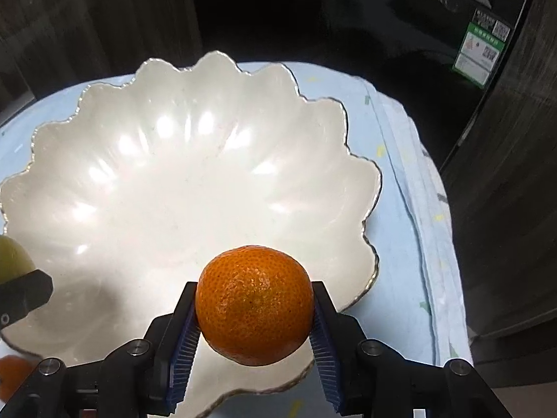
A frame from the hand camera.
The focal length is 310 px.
To grasp the small orange fruit at (253, 303), the gripper must open about 40 mm.
The z-distance from the camera to the white scalloped bowl is 266 mm.
The small orange fruit at (253, 303) is at a depth of 93 mm.
